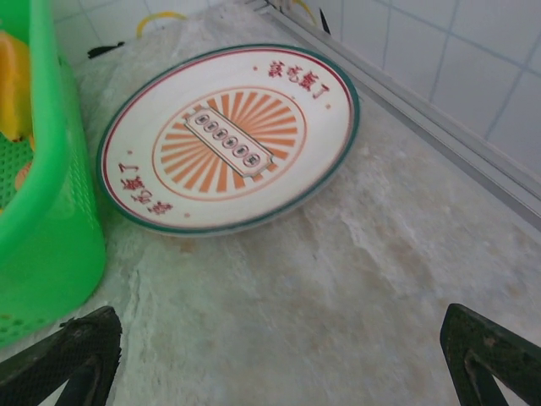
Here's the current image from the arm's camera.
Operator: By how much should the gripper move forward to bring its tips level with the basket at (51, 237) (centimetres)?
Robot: 6.3 centimetres.
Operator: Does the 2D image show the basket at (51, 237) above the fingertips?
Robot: Yes.
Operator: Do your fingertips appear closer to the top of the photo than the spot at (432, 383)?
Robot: Yes.
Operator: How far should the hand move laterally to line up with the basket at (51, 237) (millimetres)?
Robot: Left: 110 millimetres.
